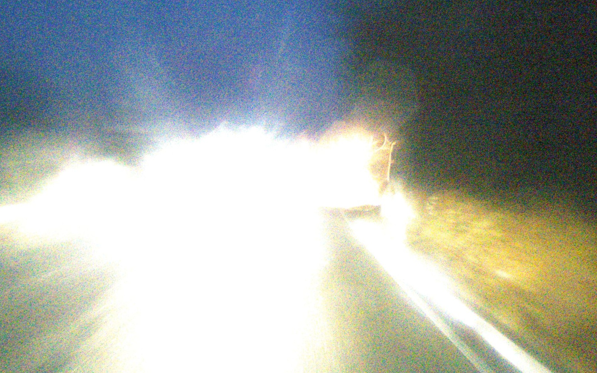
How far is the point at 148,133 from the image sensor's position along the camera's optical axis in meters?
17.2

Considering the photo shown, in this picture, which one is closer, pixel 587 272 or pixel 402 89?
pixel 587 272

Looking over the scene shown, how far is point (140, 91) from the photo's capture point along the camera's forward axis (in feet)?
55.8

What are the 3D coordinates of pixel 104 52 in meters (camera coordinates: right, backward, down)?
(-5.46, -16.72, -3.60)

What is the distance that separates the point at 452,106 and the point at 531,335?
1407cm

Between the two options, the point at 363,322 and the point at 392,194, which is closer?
the point at 363,322

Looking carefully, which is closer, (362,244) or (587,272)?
(587,272)

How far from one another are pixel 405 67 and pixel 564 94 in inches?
473

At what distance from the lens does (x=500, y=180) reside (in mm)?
14692

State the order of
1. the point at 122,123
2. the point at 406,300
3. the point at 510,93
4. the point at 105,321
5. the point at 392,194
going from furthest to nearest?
the point at 122,123
the point at 392,194
the point at 510,93
the point at 406,300
the point at 105,321

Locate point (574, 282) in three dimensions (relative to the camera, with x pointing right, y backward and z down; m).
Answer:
(3.20, -6.86, 1.07)

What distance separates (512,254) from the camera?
8907 mm

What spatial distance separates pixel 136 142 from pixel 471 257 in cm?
1094

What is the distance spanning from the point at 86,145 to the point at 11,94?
89.8 inches

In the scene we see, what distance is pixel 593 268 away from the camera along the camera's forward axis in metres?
6.95

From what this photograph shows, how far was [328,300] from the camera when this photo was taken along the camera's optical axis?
7348 millimetres

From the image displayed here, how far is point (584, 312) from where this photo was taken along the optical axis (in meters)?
5.98

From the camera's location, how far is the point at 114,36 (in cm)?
1668

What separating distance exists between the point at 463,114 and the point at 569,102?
554 cm

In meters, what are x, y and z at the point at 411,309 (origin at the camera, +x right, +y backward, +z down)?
(1.35, -7.09, 1.40)

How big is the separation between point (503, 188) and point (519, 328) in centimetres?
854

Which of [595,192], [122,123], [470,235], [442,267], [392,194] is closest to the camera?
[442,267]

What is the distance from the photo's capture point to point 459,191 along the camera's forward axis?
596 inches
